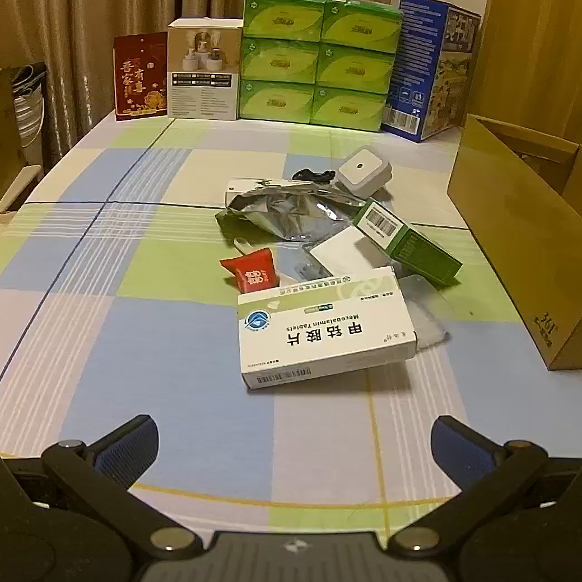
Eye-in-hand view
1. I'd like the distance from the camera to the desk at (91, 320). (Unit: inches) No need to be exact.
Approximately 13 inches.
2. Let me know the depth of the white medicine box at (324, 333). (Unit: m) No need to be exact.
I'd estimate 0.28 metres.
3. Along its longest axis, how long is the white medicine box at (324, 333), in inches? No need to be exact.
That's around 5 inches.
